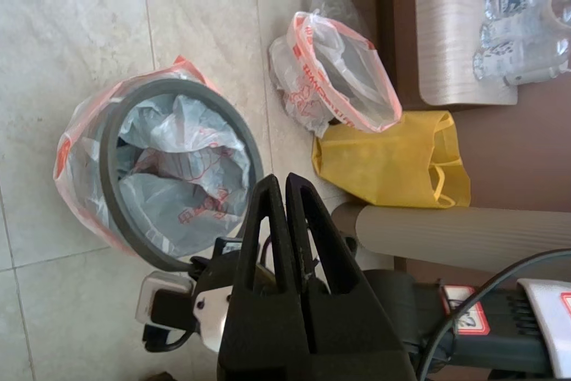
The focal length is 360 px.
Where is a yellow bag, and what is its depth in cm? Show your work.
Pixel: (384, 159)
Edge pixels: (312, 159), (461, 159)
Span in pixels = 461 - 312 = 149 px
True span ≈ 37.8 cm
Depth = focal length * true span / span in pixels = 360 * 37.8 / 149 = 91.3 cm
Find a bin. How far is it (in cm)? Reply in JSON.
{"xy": [86, 164], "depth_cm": 42.7}
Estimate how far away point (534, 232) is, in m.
0.714
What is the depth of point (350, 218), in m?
1.036
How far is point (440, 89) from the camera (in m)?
0.746
